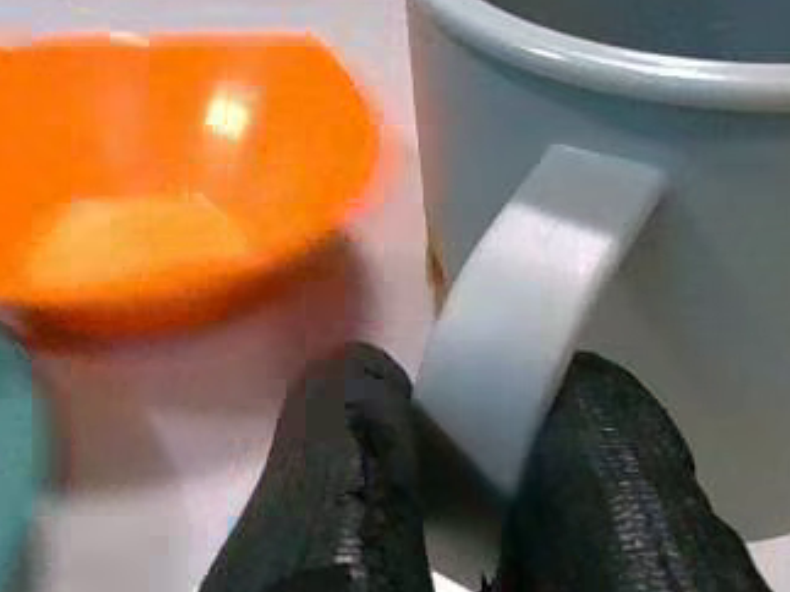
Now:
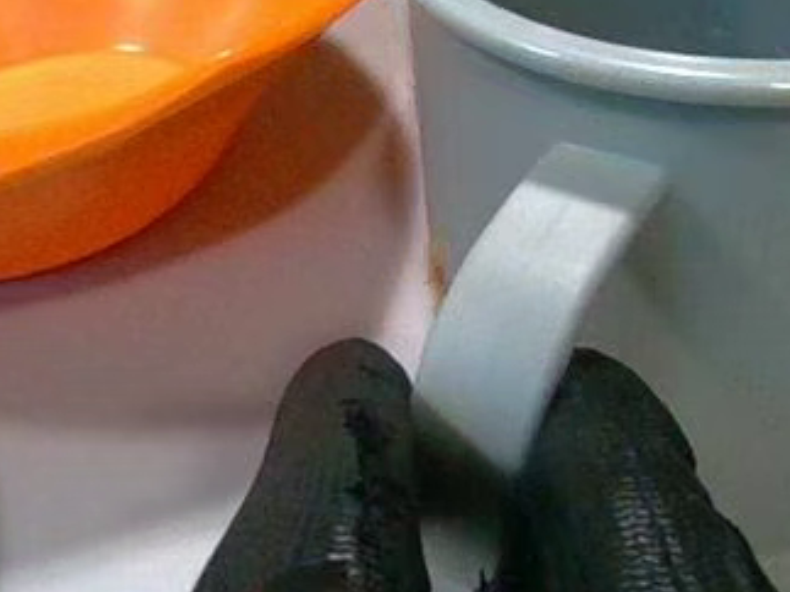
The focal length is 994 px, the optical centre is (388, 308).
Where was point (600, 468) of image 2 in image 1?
on the gripper
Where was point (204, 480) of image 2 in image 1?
hidden
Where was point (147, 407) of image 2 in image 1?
[238, 409]
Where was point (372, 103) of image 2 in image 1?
[353, 245]
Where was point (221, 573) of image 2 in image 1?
on the gripper
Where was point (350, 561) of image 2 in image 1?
on the gripper
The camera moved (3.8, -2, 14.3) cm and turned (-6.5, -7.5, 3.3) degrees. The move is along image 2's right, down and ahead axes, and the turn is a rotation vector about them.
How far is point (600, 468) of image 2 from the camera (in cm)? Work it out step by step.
In image 1: it moves with the camera, so can't triangulate
Estimated depth ≈ 7.1 cm
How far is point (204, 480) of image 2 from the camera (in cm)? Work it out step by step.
In image 1: hidden, so can't triangulate
Estimated depth ≈ 16.2 cm
